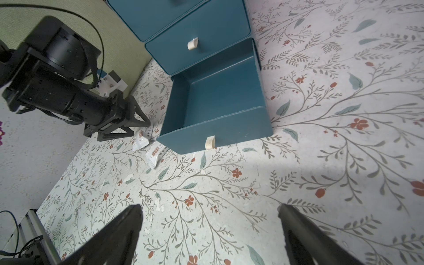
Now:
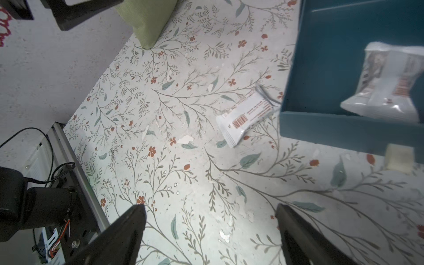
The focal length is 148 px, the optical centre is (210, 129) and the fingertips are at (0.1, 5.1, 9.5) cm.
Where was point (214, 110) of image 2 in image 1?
[146, 151]
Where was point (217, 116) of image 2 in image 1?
[146, 154]
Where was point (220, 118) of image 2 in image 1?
[147, 154]
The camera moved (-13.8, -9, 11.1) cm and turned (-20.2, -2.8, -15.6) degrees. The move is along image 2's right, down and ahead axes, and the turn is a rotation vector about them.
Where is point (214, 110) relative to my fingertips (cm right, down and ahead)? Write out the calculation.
Same point in image 1: (146, 151)
Lens distortion: small
Corrected for the turn = (146, 151) rotated by (20.2, 2.8, 15.6) degrees = (156, 81)
Shift in x = 156 − 214 = -58 px
Pixels from centre = 156 − 210 = -54 px
Depth = (focal length × move right − pixels from centre × move ahead) ÷ shift = (148 × (-13.8) − (-54) × 11.1) ÷ (-58) = (-2042.4 − (-599.4)) ÷ (-58) = -1443 ÷ (-58) = 24.9 cm
Right of the camera = (x − centre x) × depth ÷ focal length = (214 − 210) × 24.9 ÷ 148 = 0.7 cm
Down from the camera = (y − centre y) × depth ÷ focal length = (110 − 129) × 24.9 ÷ 148 = -3.2 cm
From the fingertips = (right, down, depth) − fingertips = (0.7, -3.2, 24.9) − (0.1, 5.1, 9.5) = (0.6, -8.3, 15.4) cm
Between the fingers? no
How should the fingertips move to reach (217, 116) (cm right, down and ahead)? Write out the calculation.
Same point in image 1: (146, 154)
Lens distortion: small
Corrected for the turn = (146, 154) rotated by (20.2, 2.8, 15.6) degrees = (156, 85)
Shift in x = 156 − 217 = -61 px
Pixels from centre = 156 − 210 = -54 px
Depth = (focal length × move right − pixels from centre × move ahead) ÷ shift = (148 × (-13.8) − (-54) × 11.1) ÷ (-61) = (-2042.4 − (-599.4)) ÷ (-61) = -1443 ÷ (-61) = 23.7 cm
Right of the camera = (x − centre x) × depth ÷ focal length = (217 − 210) × 23.7 ÷ 148 = 1.1 cm
Down from the camera = (y − centre y) × depth ÷ focal length = (116 − 129) × 23.7 ÷ 148 = -2.1 cm
From the fingertips = (right, down, depth) − fingertips = (1.1, -2.1, 23.7) − (0.1, 5.1, 9.5) = (1.0, -7.2, 14.2) cm
Between the fingers? no
